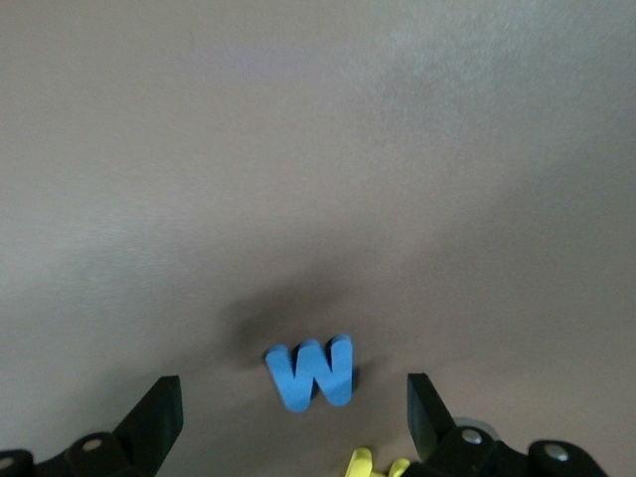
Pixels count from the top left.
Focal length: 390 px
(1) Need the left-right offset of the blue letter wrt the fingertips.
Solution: 0.017 m right
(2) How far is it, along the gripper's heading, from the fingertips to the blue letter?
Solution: 0.013 m
